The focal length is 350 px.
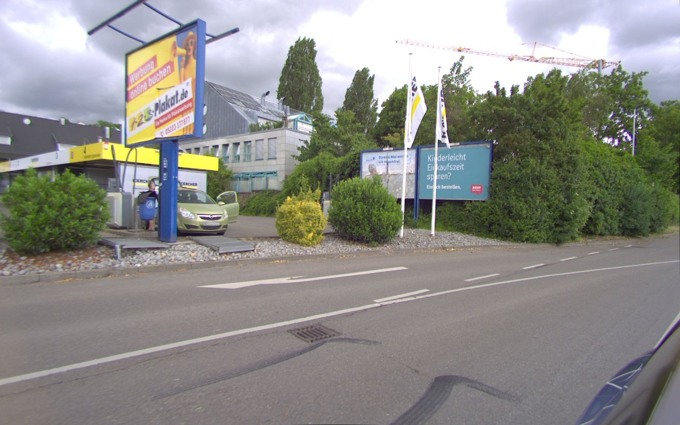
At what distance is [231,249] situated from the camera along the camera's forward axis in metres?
8.72

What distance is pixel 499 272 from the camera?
8679mm

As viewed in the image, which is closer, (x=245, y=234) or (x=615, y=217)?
(x=245, y=234)

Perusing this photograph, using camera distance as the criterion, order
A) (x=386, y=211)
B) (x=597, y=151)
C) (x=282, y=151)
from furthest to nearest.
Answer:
1. (x=282, y=151)
2. (x=597, y=151)
3. (x=386, y=211)

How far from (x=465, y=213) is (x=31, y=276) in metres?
16.9

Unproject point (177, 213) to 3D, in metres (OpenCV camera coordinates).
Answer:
(-4.05, 0.12, 9.01)

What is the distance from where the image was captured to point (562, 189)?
51.1ft

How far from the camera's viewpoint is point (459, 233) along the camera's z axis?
16458mm

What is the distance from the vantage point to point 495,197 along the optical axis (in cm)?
1624

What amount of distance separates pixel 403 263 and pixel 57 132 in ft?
217

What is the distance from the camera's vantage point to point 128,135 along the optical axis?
10.4m

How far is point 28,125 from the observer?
174 feet

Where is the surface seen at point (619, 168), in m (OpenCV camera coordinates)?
(15.24, -2.08, 18.85)

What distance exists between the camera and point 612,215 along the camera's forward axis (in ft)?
62.2

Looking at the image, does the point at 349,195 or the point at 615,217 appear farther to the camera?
the point at 615,217

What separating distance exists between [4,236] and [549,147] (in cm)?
1869

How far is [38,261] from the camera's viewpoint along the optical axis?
6.55m

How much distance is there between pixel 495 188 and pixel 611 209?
7.32 m

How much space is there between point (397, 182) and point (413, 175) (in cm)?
102

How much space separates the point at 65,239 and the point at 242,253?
3564 millimetres

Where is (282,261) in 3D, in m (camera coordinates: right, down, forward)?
(-1.33, 1.27, 8.81)

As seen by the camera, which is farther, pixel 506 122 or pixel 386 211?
pixel 506 122

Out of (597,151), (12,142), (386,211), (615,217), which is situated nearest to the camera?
(386,211)
